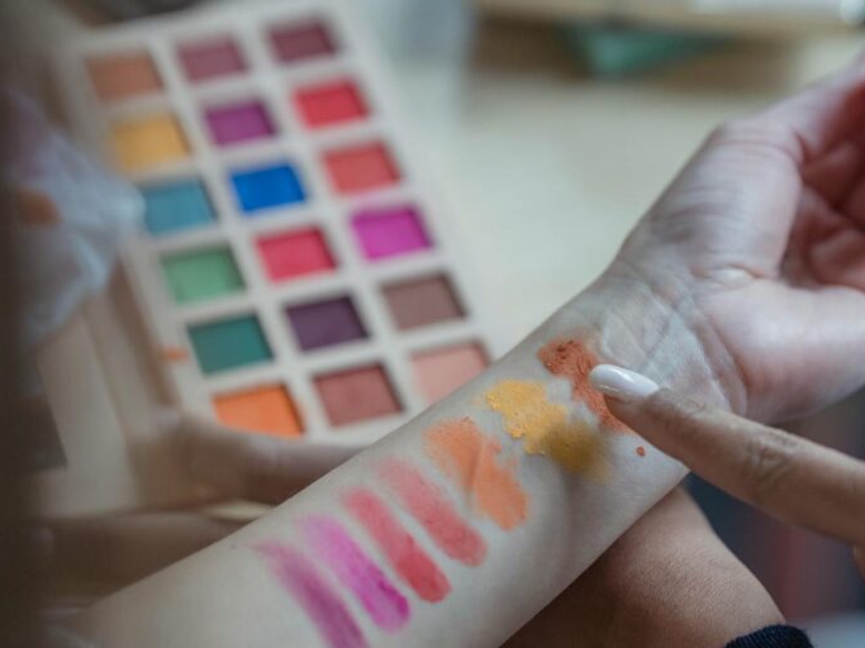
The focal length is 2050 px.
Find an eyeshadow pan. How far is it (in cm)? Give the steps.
Position in the image: (260, 411)
Opposite edges: (214, 403), (300, 419)
Apparent size = sqrt((300 - 214)^2 + (419 - 403)^2) = 87 px
Physical size ≈ 2.6 cm
Depth = focal length * physical size / apparent size = 2050 * 2.6 / 87 = 61.3 cm
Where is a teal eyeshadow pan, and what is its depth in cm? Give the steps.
Position in the image: (229, 343)
Opposite edges: (193, 344), (267, 342)
Apparent size = sqrt((267 - 193)^2 + (344 - 342)^2) = 74 px
Physical size ≈ 2.3 cm
Depth = focal length * physical size / apparent size = 2050 * 2.3 / 74 = 63.7 cm
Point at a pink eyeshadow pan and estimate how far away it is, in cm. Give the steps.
Position in the image: (356, 395)
Opposite edges: (319, 395), (395, 394)
Apparent size = sqrt((395 - 319)^2 + (395 - 394)^2) = 76 px
Physical size ≈ 2.3 cm
Depth = focal length * physical size / apparent size = 2050 * 2.3 / 76 = 62.0 cm
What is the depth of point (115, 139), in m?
0.66
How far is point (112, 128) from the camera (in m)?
0.67
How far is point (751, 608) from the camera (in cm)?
55.7
